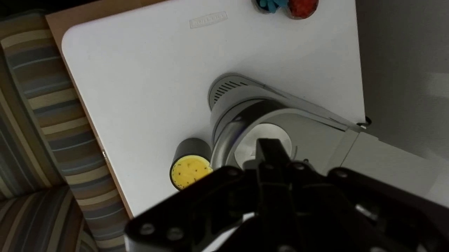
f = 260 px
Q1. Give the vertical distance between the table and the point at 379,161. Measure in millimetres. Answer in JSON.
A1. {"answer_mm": 300}

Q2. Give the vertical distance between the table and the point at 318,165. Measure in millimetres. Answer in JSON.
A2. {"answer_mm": 309}

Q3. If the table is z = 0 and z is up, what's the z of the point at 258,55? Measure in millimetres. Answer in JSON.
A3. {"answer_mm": 0}

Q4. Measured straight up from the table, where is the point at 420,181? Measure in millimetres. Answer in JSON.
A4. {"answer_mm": 295}

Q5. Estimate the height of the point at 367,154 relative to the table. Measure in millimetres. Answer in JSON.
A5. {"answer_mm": 301}

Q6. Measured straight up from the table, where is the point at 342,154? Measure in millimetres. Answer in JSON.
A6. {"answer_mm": 304}

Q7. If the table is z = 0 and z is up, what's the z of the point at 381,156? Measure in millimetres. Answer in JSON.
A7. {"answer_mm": 300}

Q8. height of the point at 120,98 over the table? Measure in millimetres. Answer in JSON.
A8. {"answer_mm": 0}

